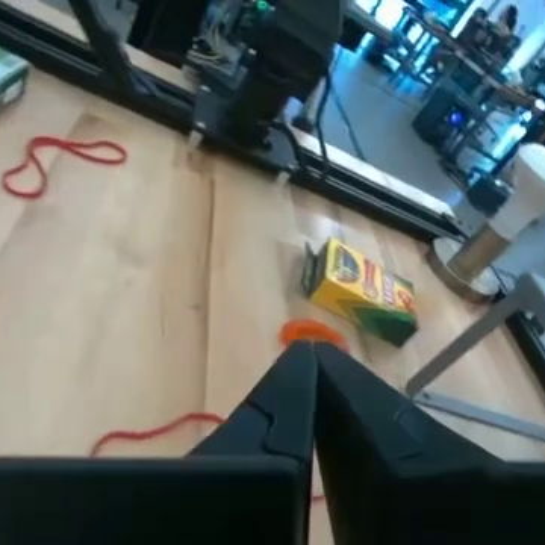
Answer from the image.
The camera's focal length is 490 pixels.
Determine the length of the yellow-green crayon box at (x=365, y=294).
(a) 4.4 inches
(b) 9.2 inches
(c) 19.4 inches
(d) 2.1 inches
(a) 4.4 inches
